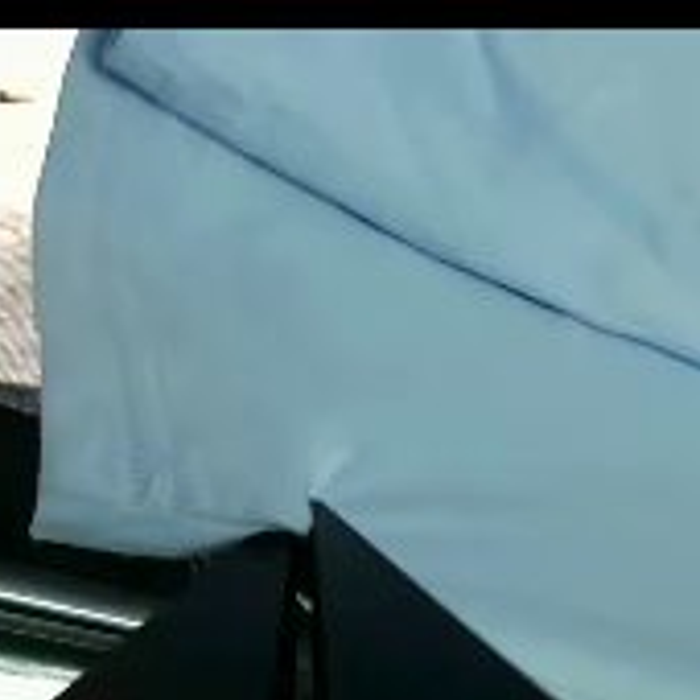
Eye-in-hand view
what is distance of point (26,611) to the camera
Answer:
Roughly 11.8 in.
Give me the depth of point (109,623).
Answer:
Roughly 12.2 in.
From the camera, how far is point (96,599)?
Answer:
Roughly 12.1 in.
